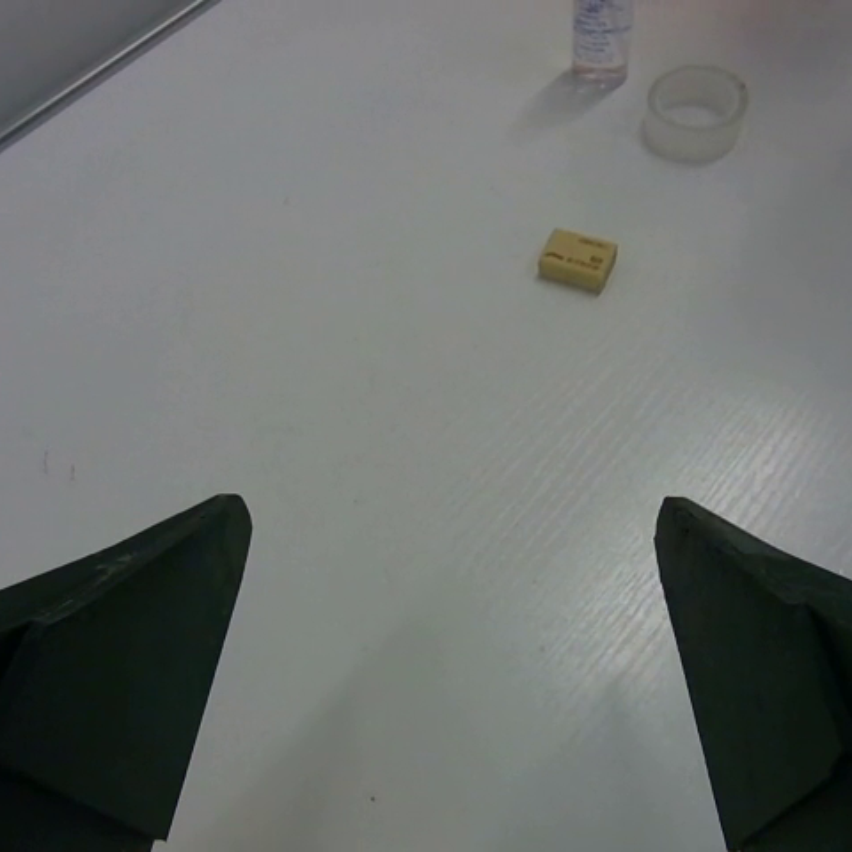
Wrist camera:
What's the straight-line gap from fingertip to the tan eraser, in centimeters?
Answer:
20.6 cm
